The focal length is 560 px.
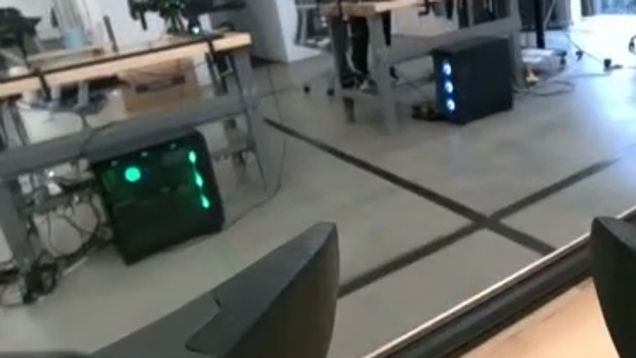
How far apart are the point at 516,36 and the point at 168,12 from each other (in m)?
2.228

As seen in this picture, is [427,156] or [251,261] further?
[427,156]

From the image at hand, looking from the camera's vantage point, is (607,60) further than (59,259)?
Yes

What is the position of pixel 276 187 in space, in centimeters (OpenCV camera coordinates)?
(-20.9, 4.3, 310.5)

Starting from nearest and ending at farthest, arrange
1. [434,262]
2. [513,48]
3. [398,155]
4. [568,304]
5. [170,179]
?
[568,304]
[434,262]
[170,179]
[398,155]
[513,48]

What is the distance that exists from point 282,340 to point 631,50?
5.079 metres

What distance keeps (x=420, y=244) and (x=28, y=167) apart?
164.4 centimetres

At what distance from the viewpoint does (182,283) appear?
233.1cm

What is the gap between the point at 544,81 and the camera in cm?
399.9

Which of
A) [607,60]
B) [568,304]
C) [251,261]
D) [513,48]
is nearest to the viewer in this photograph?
[568,304]

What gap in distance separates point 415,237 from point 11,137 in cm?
193.3

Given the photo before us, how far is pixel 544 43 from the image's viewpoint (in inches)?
184.47

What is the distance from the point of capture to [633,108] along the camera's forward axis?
122.02 inches

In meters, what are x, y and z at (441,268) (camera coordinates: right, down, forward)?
(0.449, 0.322, 1.986)

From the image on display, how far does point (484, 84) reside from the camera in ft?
11.173

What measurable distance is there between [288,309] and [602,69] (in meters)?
4.606

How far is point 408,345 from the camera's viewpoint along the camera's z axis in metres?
0.365

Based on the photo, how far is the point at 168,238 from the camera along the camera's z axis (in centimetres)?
265.7

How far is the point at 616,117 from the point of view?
3038mm

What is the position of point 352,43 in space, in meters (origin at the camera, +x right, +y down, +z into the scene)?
(0.236, -0.910, 3.707)

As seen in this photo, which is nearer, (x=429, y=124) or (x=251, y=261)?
(x=251, y=261)

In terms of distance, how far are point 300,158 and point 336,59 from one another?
82.4 centimetres

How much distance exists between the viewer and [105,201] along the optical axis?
99.37 inches
